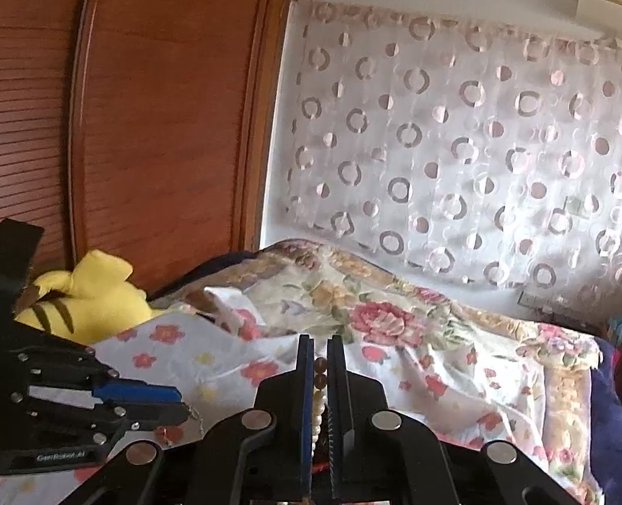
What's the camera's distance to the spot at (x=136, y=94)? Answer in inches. 34.6 in
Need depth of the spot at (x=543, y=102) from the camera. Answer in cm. 154.1 cm
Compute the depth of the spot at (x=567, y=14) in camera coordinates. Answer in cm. 131.2 cm
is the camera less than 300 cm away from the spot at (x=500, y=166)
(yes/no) yes
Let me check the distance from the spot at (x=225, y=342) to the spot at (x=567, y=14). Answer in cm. 221.5 cm
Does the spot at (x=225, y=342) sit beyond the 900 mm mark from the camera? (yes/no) no
